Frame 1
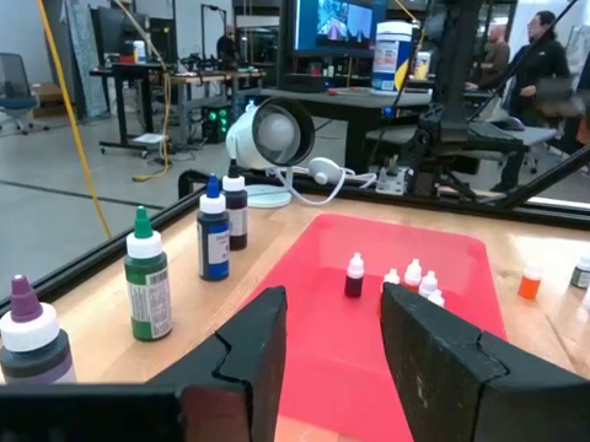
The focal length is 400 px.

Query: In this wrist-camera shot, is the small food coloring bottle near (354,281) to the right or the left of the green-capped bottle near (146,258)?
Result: right
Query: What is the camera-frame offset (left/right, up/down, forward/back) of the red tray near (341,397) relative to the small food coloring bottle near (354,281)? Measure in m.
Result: left: 0.033 meters / down: 0.054 meters / back: 0.159 meters
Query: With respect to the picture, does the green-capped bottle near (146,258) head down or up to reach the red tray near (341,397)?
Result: down
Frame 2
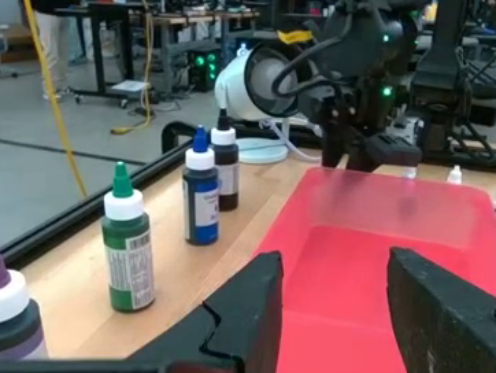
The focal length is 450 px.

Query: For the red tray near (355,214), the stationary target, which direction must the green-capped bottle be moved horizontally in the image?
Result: right
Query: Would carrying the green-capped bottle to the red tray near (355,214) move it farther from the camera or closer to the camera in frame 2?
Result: farther
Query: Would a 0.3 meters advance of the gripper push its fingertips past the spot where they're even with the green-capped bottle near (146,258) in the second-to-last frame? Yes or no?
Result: yes
